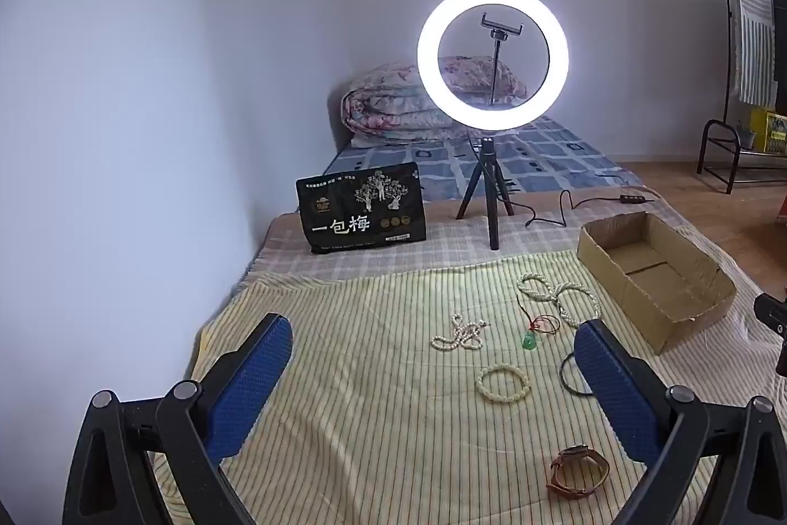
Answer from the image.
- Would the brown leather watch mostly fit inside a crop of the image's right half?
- Yes.
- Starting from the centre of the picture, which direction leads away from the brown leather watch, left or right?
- Left.
